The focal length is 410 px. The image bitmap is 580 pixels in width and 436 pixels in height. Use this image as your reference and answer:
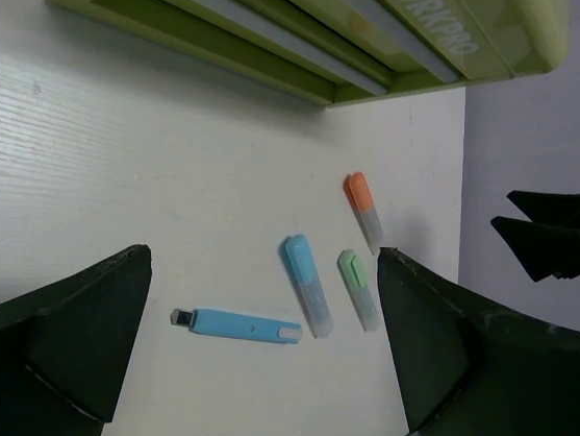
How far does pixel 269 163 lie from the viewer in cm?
35.8

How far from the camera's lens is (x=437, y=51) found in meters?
0.281

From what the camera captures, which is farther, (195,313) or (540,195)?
(540,195)

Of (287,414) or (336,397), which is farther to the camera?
(336,397)

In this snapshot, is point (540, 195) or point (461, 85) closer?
point (461, 85)

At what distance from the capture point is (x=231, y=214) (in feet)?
1.064

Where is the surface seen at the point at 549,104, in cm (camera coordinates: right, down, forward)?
(49.3, -21.5, 78.3)

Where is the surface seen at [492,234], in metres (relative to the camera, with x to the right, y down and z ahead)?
(0.402, 0.032, 0.825)

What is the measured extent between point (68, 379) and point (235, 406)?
0.269 metres

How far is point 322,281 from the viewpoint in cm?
43.0

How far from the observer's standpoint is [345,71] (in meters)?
0.316

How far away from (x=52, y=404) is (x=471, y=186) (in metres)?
0.885

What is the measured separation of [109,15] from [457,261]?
0.741 metres

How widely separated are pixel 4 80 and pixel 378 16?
0.657ft

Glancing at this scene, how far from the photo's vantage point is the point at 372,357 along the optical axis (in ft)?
1.726

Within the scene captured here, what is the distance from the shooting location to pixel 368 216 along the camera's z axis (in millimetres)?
480

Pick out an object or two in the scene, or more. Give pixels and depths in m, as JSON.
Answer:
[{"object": "olive tool chest", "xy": [294, 18], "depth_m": 0.249}, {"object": "thinner bright-blue pen", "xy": [235, 325], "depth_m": 0.322}]

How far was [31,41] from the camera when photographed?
0.679ft
